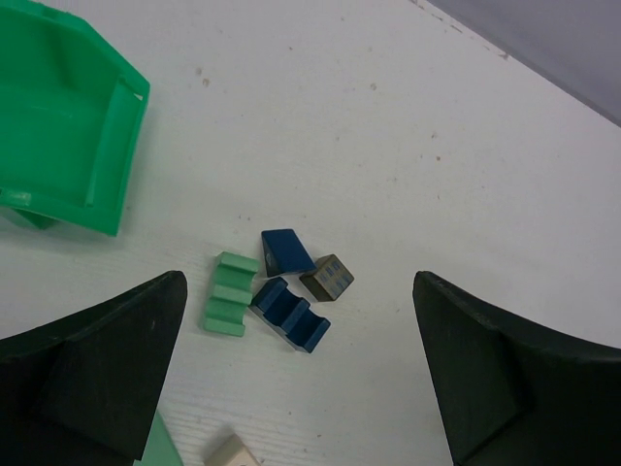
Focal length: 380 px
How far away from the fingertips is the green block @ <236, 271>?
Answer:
15.8 centimeters.
